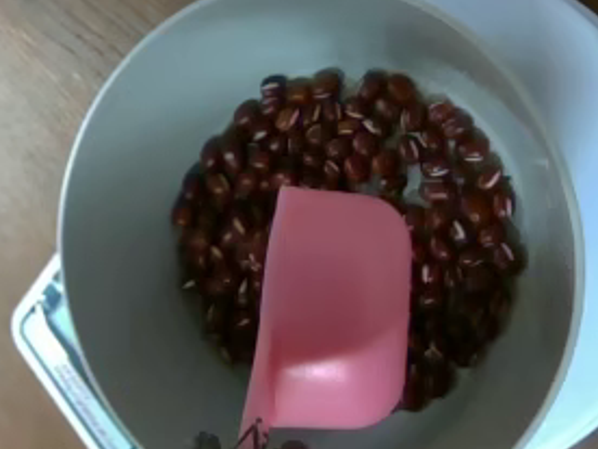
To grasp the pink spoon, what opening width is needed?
0.024m

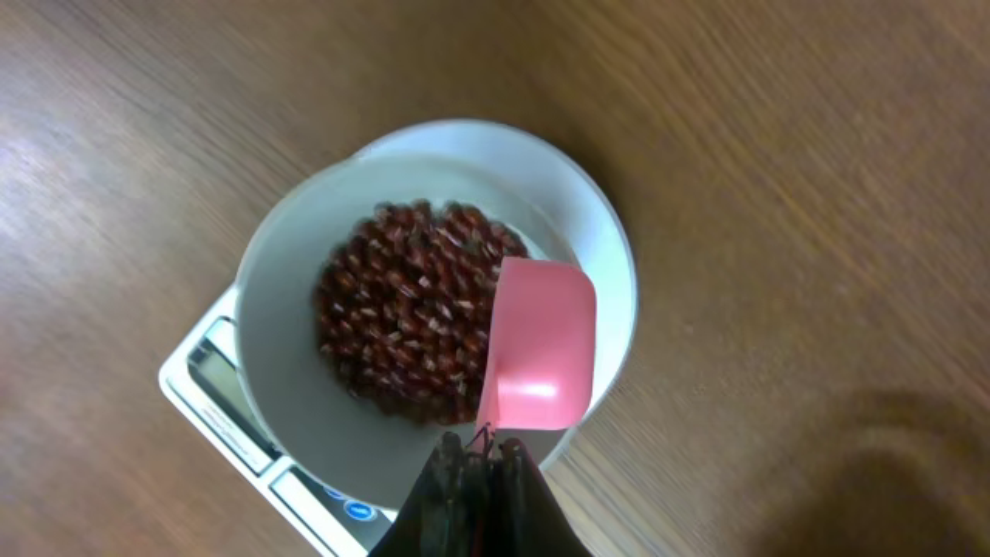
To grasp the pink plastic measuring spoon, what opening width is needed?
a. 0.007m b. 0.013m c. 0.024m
c

